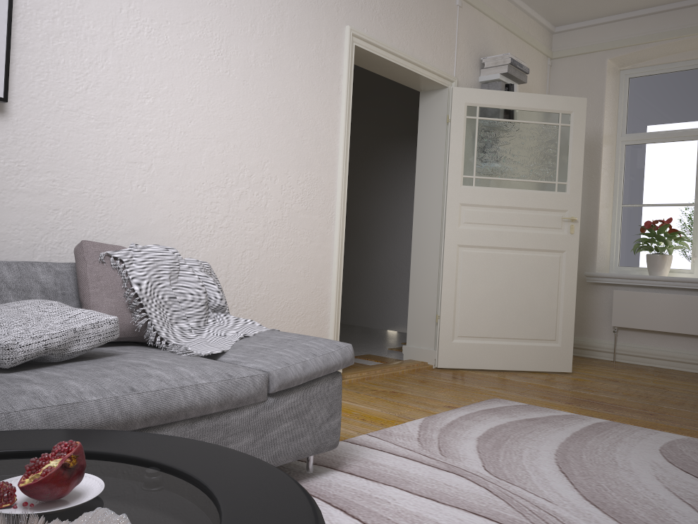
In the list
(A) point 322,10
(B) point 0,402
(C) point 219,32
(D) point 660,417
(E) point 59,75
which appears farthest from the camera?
(A) point 322,10

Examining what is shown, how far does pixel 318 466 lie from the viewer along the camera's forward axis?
2407 mm

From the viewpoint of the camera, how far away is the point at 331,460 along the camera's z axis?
98.0 inches

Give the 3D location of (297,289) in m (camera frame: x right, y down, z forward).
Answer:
(-0.30, 0.17, 3.72)

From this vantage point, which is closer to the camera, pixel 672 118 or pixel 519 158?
pixel 519 158

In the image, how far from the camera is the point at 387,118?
756 cm

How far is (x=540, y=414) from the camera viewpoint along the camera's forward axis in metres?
3.42

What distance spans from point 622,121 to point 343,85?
348 cm

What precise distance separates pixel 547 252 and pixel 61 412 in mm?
4001

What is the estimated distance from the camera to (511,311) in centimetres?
481

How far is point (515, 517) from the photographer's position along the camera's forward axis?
78.3 inches

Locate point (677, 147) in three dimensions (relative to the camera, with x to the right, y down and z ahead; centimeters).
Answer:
(307, -108, 575)

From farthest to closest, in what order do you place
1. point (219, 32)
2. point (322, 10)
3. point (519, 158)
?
point (519, 158) > point (322, 10) > point (219, 32)

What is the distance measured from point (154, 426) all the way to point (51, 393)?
294 mm

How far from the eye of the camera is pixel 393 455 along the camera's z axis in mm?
2577

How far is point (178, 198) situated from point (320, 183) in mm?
1000

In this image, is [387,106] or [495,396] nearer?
[495,396]

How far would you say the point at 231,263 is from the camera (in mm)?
3355

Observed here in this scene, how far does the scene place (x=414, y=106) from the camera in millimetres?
7294

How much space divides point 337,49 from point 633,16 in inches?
131

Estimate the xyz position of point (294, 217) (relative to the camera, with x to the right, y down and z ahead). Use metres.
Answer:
(-0.32, -0.26, 3.68)

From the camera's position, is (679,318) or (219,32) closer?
(219,32)

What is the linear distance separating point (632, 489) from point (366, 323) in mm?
5453
